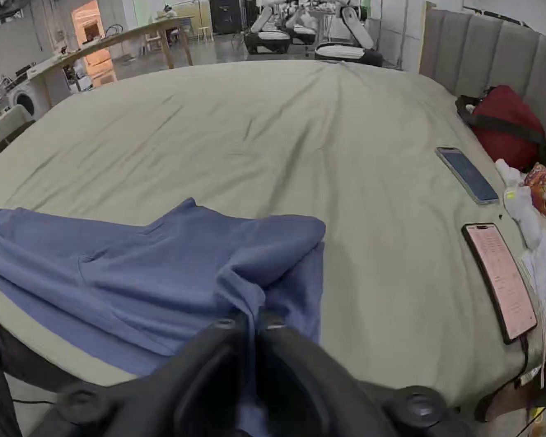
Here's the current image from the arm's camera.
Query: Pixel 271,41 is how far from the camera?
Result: 292.7 centimeters
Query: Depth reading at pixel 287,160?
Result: 34.0 centimeters
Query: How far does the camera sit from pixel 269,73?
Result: 70.1 centimeters
